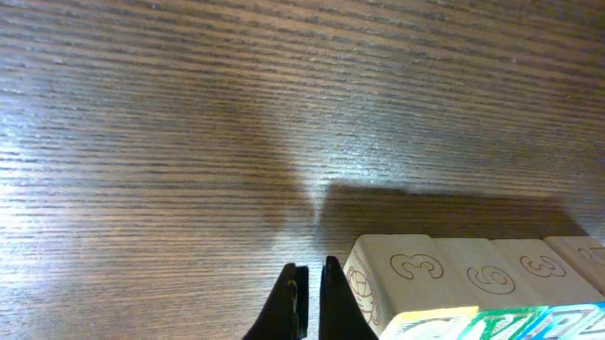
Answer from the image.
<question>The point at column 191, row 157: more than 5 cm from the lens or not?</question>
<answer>Yes</answer>
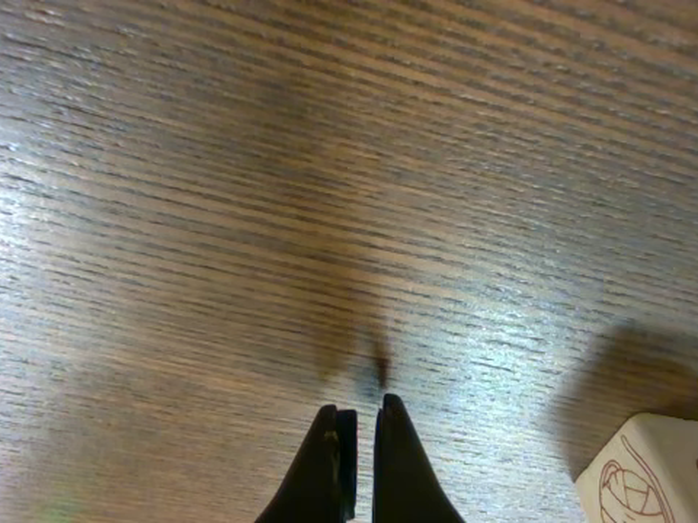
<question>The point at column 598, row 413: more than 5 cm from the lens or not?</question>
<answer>Yes</answer>
